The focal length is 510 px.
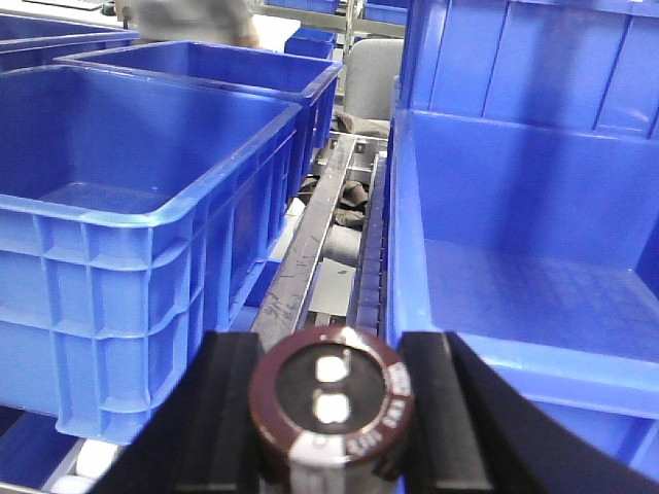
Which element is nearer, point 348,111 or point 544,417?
point 544,417

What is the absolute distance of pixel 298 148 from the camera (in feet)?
2.29

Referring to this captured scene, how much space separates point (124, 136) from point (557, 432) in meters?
0.71

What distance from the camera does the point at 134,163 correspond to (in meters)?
0.71

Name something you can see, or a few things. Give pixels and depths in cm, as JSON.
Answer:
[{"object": "brown capacitor", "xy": [333, 406], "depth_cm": 8.9}]

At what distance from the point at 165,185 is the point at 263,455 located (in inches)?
26.85

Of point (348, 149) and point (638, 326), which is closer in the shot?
point (638, 326)

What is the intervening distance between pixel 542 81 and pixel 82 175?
23.67 inches

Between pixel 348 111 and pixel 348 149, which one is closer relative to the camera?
pixel 348 149

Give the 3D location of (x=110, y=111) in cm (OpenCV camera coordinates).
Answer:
(-28.6, -15.6, 68.8)

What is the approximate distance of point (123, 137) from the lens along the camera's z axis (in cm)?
70.1

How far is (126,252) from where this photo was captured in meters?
0.28

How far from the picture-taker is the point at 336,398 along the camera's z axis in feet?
0.30

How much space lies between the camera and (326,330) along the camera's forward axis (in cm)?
10.1

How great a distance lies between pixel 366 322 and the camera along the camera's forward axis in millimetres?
539

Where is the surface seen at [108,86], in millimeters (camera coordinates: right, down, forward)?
(-283, -185, 675)

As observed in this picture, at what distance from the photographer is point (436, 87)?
626 mm

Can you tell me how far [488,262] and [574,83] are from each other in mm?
223
